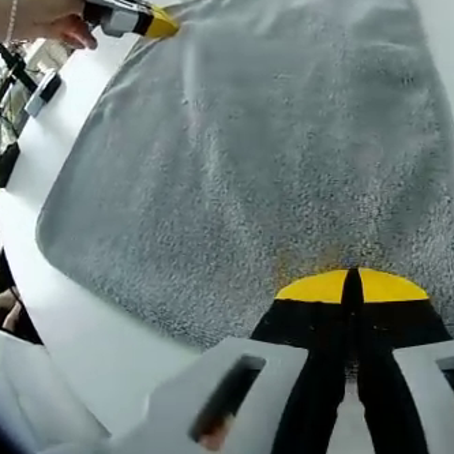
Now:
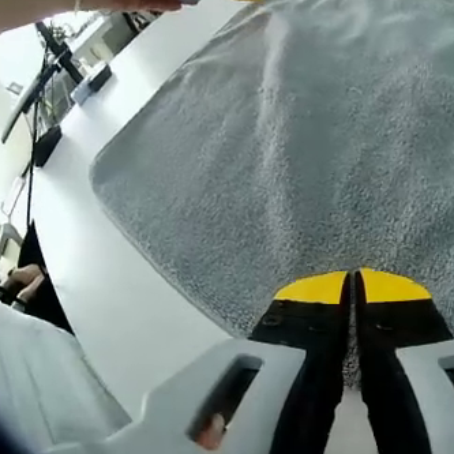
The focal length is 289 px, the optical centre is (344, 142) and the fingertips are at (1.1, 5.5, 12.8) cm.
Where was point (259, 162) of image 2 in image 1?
[204, 175]
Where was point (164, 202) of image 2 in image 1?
[118, 247]
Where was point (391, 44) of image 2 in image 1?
[309, 23]
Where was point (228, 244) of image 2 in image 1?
[198, 272]
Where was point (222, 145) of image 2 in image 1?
[160, 168]
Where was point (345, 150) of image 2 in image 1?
[291, 139]
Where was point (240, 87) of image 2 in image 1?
[163, 104]
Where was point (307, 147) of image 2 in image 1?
[250, 147]
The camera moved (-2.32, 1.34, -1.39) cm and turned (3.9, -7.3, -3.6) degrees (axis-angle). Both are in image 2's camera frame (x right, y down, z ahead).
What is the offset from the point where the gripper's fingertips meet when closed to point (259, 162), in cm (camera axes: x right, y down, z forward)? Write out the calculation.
In image 1: (204, 175)
Lens distortion: too large to triangulate
Depth ≈ 18.9 cm
Right of the camera ≈ -5.7 cm
Down from the camera ≈ 1.4 cm
Offset = (right, down, depth) - fingertips = (-5.7, 1.4, 18.9) - (1.1, 5.5, 12.8) = (-6.8, -4.1, 6.1) cm
Would closing now pinch that exact spot? no
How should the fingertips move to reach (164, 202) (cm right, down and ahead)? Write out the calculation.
In image 1: (118, 247)
Lens distortion: too large to triangulate
Depth ≈ 18.8 cm
Right of the camera ≈ -13.9 cm
Down from the camera ≈ 4.6 cm
Offset = (right, down, depth) - fingertips = (-13.9, 4.6, 18.8) - (1.1, 5.5, 12.8) = (-15.0, -0.9, 6.0) cm
Would closing now pinch that exact spot? no
